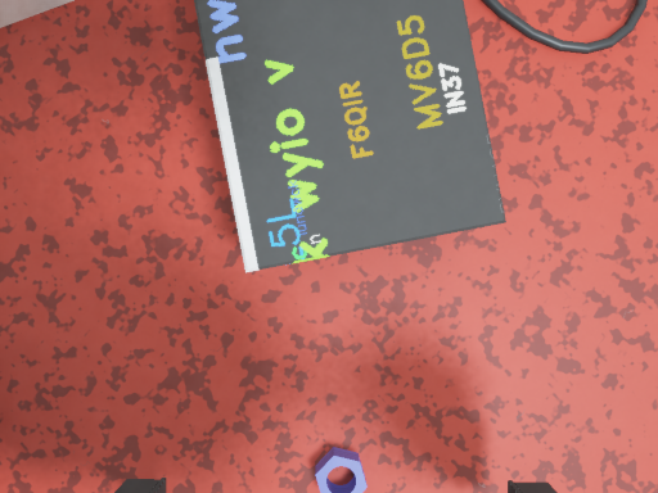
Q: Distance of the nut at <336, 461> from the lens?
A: 7.2 in, roughly.
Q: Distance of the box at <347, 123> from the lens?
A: 5.7 in, roughly.
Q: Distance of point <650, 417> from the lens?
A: 7.6 in, roughly.
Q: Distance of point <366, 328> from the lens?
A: 7.6 in, roughly.
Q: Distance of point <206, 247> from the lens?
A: 7.5 in, roughly.
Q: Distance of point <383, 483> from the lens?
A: 7.6 in, roughly.
